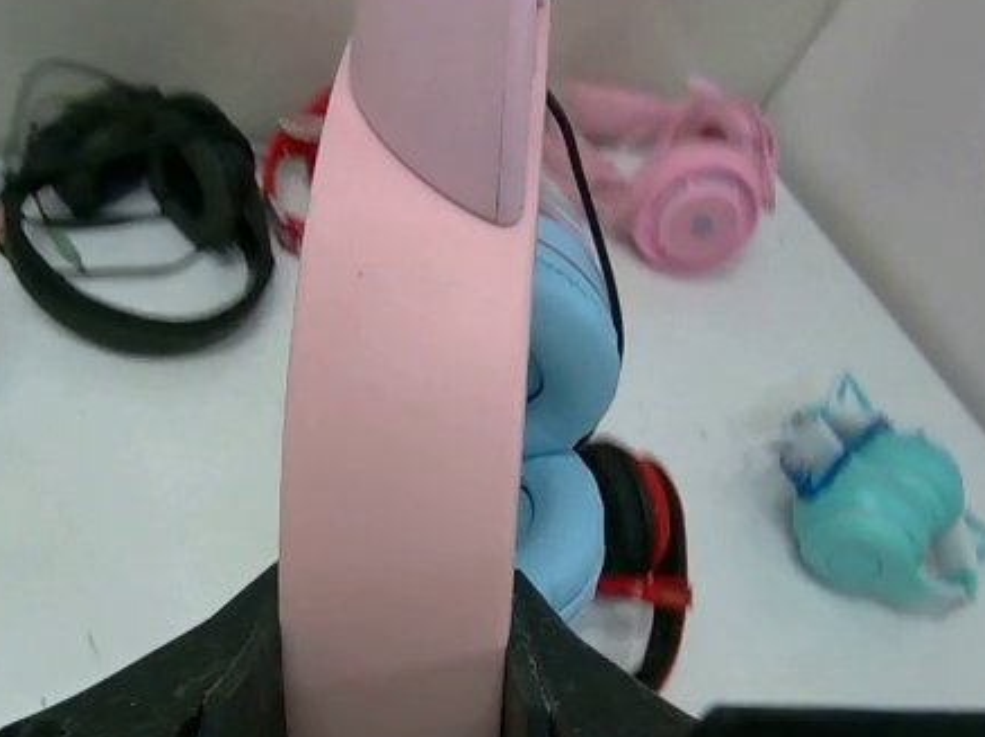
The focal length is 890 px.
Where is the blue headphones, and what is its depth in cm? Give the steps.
Pixel: (884, 528)
Opposite edges: (784, 437), (977, 590)
Size in the image = sqrt((977 - 784)^2 + (590 - 437)^2) = 246 px
Physical size: about 16.1 cm
Distance from the camera = focal length * physical size / size in the image = 890 * 16.1 / 246 = 58.2 cm
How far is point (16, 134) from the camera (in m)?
0.589
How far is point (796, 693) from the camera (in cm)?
54.8
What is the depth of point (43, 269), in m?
0.494
